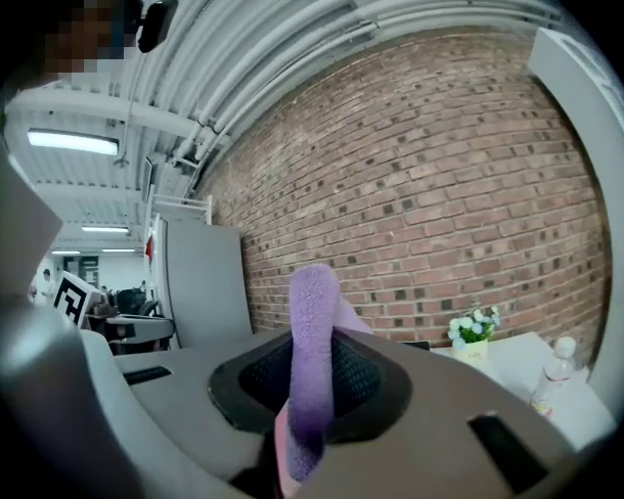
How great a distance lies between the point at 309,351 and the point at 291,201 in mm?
873

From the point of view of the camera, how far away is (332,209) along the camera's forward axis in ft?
2.391

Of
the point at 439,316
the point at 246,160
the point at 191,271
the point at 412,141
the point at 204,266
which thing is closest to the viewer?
the point at 439,316

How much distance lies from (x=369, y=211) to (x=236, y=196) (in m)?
1.120

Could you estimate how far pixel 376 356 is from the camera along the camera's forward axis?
2.45 inches

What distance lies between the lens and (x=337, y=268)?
0.718m

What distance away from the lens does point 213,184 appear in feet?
5.135

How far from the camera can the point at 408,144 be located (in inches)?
20.52

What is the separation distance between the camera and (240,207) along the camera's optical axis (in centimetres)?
118.3

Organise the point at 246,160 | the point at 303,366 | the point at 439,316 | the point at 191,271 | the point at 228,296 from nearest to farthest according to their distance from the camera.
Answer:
the point at 303,366, the point at 439,316, the point at 191,271, the point at 228,296, the point at 246,160

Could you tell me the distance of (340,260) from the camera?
0.710 m

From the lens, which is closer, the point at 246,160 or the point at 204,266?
the point at 204,266

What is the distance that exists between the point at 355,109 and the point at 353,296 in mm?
966

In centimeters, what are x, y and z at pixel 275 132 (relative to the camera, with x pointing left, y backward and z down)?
(27.6, -97.9, -87.6)

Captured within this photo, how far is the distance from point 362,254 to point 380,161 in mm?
426

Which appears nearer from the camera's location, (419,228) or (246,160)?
(419,228)

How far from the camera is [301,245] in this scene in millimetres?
835

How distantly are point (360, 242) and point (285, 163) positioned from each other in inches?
27.47

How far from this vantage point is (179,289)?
665 mm

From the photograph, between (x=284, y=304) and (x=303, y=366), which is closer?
(x=303, y=366)

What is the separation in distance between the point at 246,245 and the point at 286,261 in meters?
0.441

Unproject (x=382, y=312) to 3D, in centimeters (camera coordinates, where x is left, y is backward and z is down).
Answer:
(-29.8, -59.8, 26.9)

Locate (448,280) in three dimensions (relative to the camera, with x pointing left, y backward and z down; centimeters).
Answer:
(-51.0, -45.8, 11.8)
